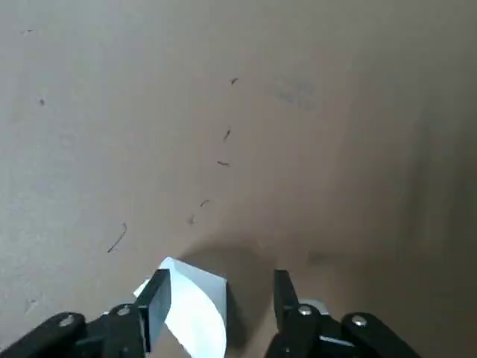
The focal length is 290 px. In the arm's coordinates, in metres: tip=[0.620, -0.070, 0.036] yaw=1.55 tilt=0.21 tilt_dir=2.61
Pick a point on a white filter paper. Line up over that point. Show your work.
White filter paper: at (196, 306)
Going straight down, the gripper lands at: (221, 268)
Error right in the picture ≈ -0.015 m
Error up in the picture ≈ -0.014 m
Picture right, in the arm's axes = (cos(yaw), sin(yaw)) = (cos(1.55), sin(1.55)) = (0.021, 1.000)
Picture up, in the arm's axes = (-sin(yaw), cos(yaw)) = (-1.000, 0.021)
Move = error right · picture right + error up · picture up = -0.015 · (0.021, 1.000) + (-0.014) · (-1.000, 0.021) = (0.014, -0.015) m
Target = tip + move = (0.620, -0.070) + (0.014, -0.015) = (0.634, -0.085) m
Distance to move = √(0.014² + (-0.015)²) = 0.021 m
Already lined up (within 0.02 m)? 0.021 ≥ 0.02, so no
